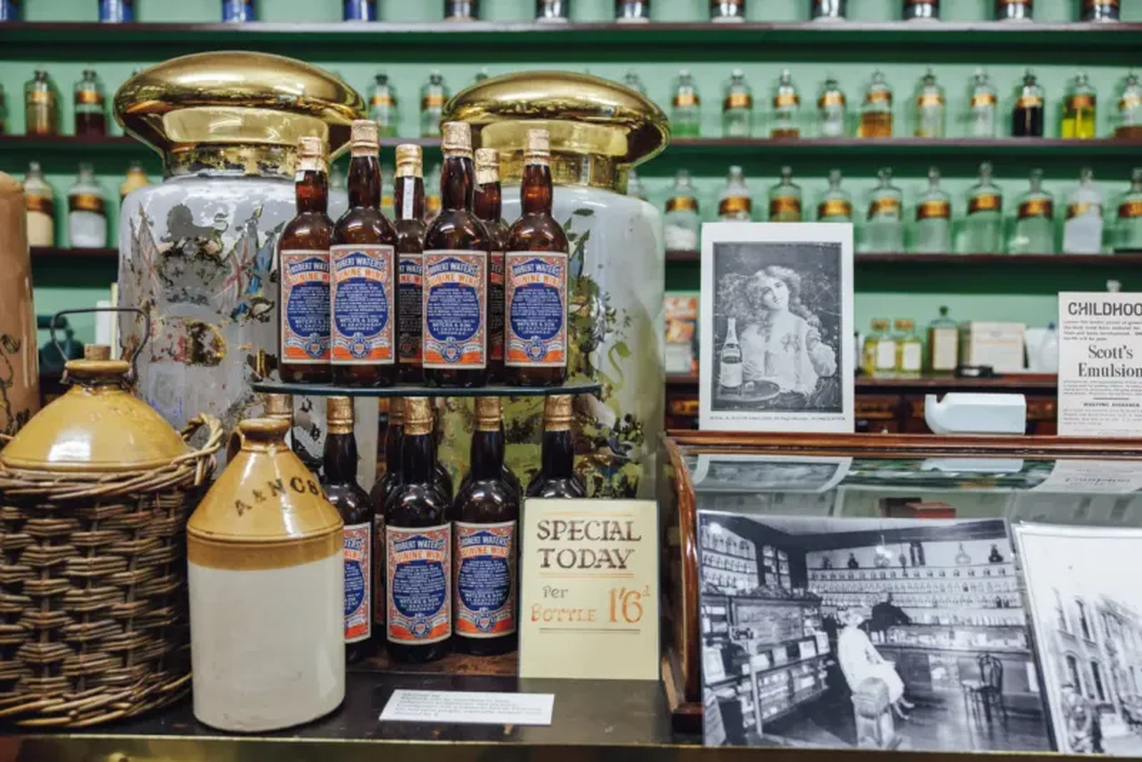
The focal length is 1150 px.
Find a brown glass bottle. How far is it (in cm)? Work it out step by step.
Location: (364, 274)
Opposite edges: (364, 120), (364, 385)
Apparent span = 385 − 120 = 265 px
True span ≈ 29.2 cm
Distance = focal length × true span / apparent span = 1150 × 29.2 / 265 = 126.7 cm
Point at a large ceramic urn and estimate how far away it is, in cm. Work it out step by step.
Location: (595, 263)
Opposite edges: (561, 72), (624, 494)
Apparent span = √((624 − 561)² + (494 − 72)²) = 427 px
True span ≈ 56.0 cm
Distance = focal length × true span / apparent span = 1150 × 56.0 / 427 = 150.8 cm
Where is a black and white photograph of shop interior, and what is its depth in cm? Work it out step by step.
Location: (867, 634)
Opposite edges: (701, 611), (1032, 659)
Apparent span = √((1032 − 701)² + (659 − 611)²) = 334 px
True span ≈ 33.1 cm
Distance = focal length × true span / apparent span = 1150 × 33.1 / 334 = 114.0 cm
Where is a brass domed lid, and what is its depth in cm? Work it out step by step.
Location: (234, 112)
Opposite edges: (114, 109), (363, 112)
Apparent span = √((363 − 114)² + (112 − 109)²) = 249 px
True span ≈ 31.6 cm
Distance = focal length × true span / apparent span = 1150 × 31.6 / 249 = 145.9 cm
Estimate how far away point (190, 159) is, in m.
1.483
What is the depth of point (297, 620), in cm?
111.9
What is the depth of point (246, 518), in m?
1.118
